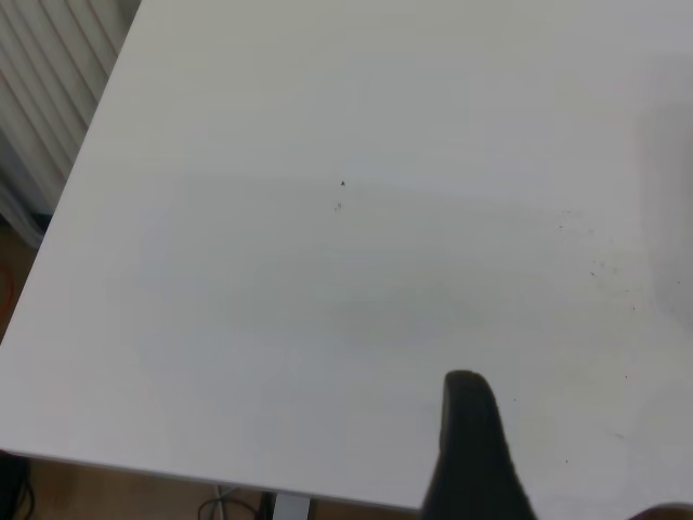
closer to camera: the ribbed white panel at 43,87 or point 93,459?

point 93,459

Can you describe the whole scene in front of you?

A mostly bare white tabletop fills the view, with a few small dark specks and marks on it. A dark, finger-like shape pokes in from the bottom edge. Past the table's edges there is a brownish floor with some cable, and a pale ribbed surface at the upper left.

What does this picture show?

It shows a white tabletop with small dark specks, seen from above, with a dark gripper-like finger at the bottom.

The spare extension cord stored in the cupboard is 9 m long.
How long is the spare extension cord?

9 m

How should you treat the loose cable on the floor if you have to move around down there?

Keep clear of it so that you don't snag or pull it.

